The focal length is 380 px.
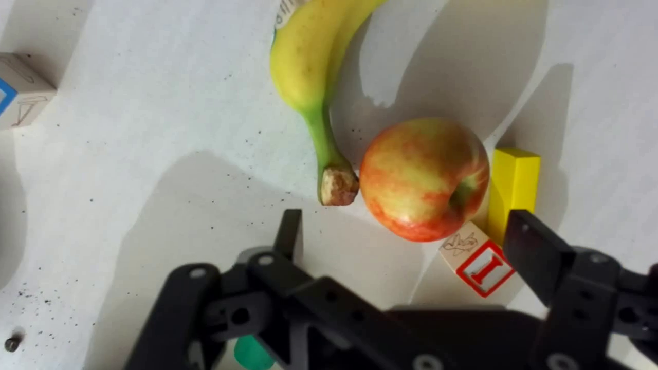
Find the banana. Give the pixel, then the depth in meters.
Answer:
(309, 56), 0.188 meters

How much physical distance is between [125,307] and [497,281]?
0.246 metres

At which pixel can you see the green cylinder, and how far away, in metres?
(253, 353), 0.238 metres

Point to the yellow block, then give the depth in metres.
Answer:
(511, 190), 0.223 metres

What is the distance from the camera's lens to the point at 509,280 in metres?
0.269

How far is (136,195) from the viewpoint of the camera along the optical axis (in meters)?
0.235

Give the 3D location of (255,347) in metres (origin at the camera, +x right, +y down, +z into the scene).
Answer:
(-0.048, 0.102, 0.238)

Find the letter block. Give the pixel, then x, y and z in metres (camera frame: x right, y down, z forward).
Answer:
(478, 259), at (0.089, 0.045, 0.231)

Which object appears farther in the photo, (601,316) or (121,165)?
(121,165)

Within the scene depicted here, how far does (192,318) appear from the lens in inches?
3.53

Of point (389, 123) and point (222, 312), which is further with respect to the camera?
point (389, 123)

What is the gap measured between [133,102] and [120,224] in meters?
0.079

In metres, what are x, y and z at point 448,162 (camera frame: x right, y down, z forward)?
(0.055, -0.011, 0.177)

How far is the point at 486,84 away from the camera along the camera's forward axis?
0.748ft

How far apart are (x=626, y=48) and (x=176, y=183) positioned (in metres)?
0.286

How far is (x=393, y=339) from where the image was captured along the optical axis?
0.246ft

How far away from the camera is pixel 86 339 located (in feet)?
0.859

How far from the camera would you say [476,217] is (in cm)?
25.2

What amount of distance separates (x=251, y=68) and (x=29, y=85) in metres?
0.115

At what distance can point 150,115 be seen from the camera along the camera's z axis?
0.222 metres

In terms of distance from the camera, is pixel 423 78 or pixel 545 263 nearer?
pixel 545 263
